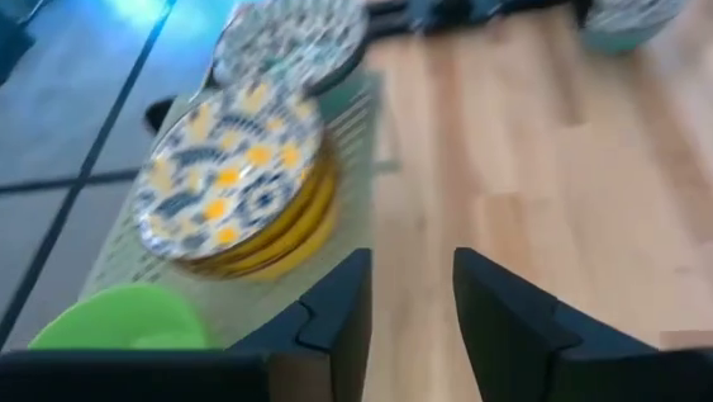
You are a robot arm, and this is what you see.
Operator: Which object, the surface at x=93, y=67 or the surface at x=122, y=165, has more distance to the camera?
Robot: The surface at x=93, y=67 is the farther one.
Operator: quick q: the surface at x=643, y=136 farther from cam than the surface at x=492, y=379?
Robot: yes
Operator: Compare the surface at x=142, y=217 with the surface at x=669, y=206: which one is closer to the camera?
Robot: The surface at x=142, y=217 is closer.
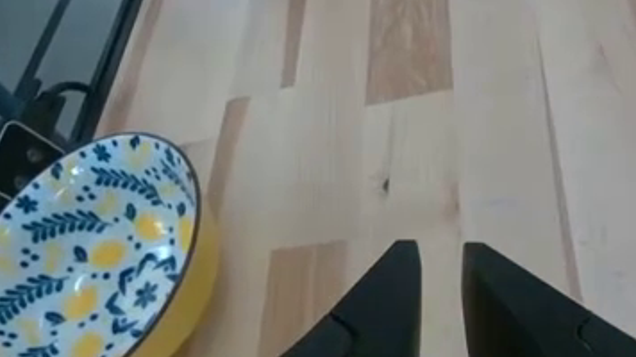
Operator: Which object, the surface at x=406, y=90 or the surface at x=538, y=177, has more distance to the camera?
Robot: The surface at x=406, y=90 is the farther one.
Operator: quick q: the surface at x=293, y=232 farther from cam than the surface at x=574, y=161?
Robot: yes
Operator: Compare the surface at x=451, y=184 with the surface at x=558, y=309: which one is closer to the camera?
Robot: The surface at x=558, y=309 is closer.
